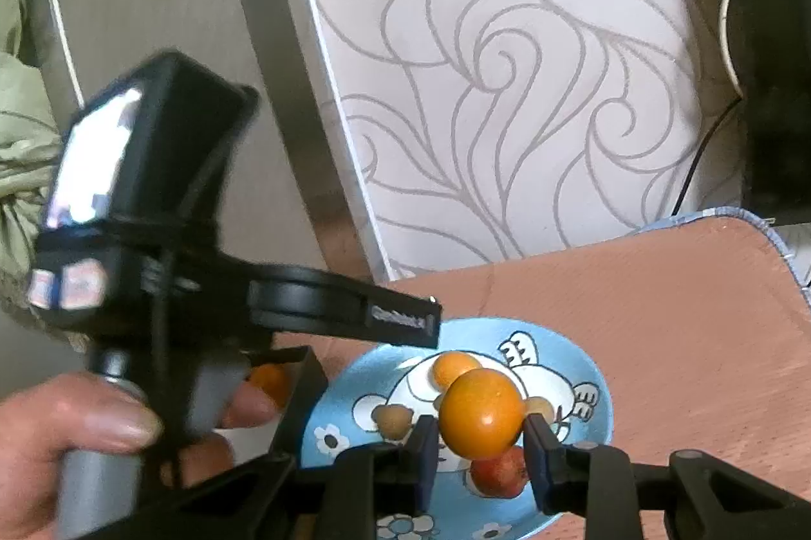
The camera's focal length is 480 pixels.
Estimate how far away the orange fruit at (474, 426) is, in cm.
14.2
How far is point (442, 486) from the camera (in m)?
0.291
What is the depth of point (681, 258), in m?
0.465
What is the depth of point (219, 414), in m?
0.164
